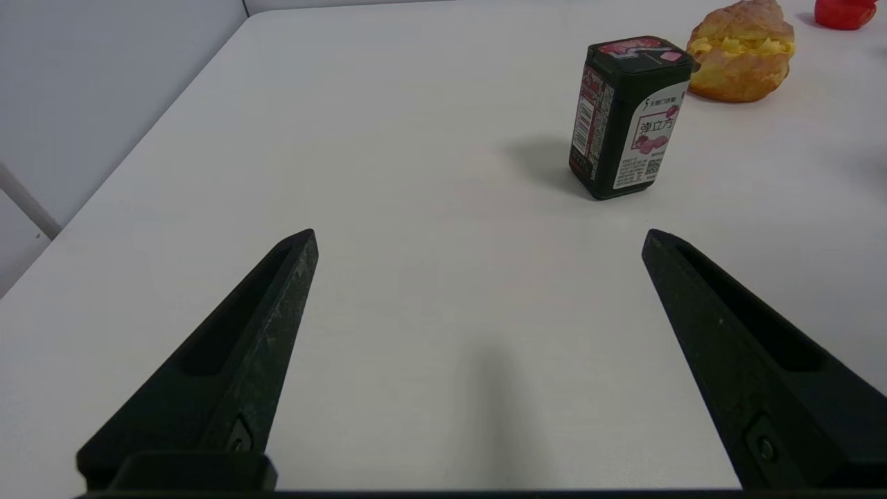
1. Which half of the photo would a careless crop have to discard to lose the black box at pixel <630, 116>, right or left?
Right
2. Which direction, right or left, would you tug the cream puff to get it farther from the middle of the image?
Right
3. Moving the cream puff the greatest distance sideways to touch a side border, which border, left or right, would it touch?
Left
